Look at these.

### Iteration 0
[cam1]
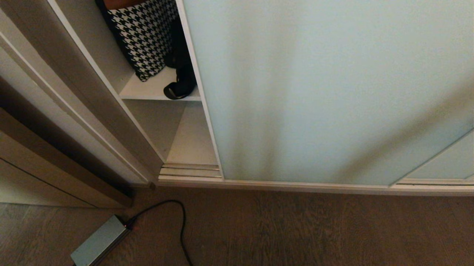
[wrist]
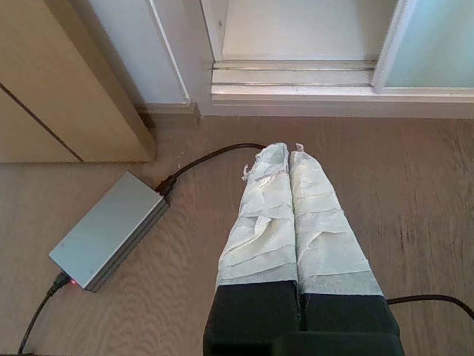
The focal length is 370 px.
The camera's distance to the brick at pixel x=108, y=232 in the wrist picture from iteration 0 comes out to 71.3 cm.

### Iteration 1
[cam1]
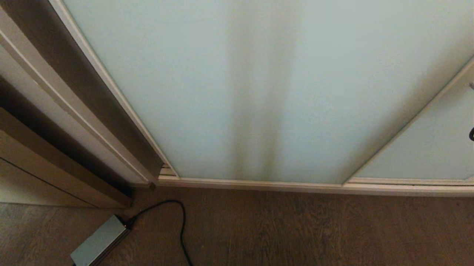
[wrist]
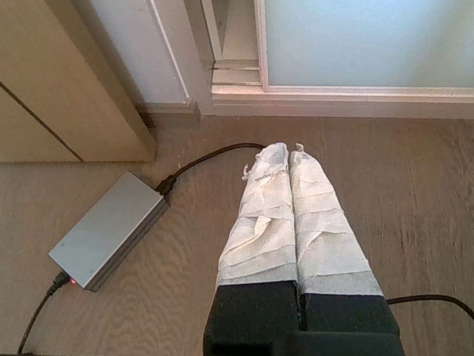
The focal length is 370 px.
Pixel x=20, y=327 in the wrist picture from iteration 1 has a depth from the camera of 71.3 cm.
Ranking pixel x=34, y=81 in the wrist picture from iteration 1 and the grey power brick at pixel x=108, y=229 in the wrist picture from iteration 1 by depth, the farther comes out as the grey power brick at pixel x=108, y=229 in the wrist picture from iteration 1.
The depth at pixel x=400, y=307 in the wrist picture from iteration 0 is 66.2 cm.
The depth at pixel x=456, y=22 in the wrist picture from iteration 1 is 59.6 cm.
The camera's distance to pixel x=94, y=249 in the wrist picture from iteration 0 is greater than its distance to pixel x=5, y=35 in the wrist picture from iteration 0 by 23.4 cm.
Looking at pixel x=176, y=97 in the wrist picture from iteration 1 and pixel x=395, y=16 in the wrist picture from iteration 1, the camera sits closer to pixel x=395, y=16 in the wrist picture from iteration 1.
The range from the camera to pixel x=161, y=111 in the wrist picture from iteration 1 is 81.0 cm.
